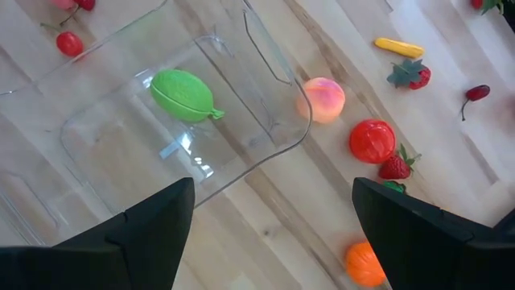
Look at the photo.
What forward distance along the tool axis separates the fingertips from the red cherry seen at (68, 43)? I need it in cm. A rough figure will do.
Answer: Around 21 cm.
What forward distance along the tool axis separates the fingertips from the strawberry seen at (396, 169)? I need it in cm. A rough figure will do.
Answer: Around 20 cm.
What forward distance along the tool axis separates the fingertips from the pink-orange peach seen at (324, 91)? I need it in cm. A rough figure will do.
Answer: Around 20 cm.
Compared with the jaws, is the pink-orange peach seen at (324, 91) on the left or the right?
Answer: Right.
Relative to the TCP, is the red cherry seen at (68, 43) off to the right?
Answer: No.
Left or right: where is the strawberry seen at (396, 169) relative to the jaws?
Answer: Right.
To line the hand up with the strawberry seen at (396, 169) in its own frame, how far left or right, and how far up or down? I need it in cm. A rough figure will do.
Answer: 16 cm right; 9 cm down.
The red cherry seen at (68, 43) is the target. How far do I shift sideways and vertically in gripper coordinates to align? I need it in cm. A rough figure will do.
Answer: 21 cm left; 6 cm up.
